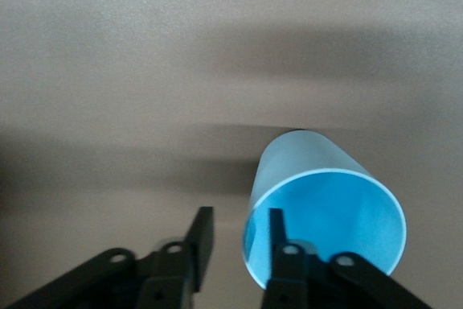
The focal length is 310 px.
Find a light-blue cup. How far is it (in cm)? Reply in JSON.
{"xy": [338, 210], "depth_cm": 20.2}
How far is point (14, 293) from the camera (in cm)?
25.1
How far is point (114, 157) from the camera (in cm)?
21.9
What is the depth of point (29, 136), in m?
0.212
